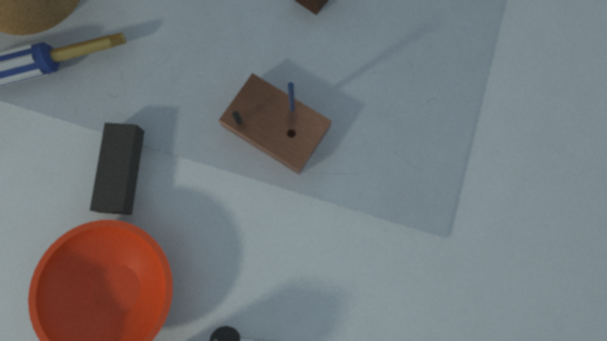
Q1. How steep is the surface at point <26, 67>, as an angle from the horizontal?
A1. approx. 53 degrees

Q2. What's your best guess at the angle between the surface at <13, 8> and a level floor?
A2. approx. 89 degrees

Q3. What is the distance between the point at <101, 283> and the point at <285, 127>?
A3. approx. 17.4cm

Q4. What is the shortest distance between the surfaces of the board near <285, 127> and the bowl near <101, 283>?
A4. approx. 9.4cm

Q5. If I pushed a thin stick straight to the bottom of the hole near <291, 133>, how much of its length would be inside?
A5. approx. 1.2cm

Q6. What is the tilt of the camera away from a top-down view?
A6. approx. 12 degrees

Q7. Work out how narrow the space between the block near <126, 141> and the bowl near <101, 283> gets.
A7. approx. 0.8cm

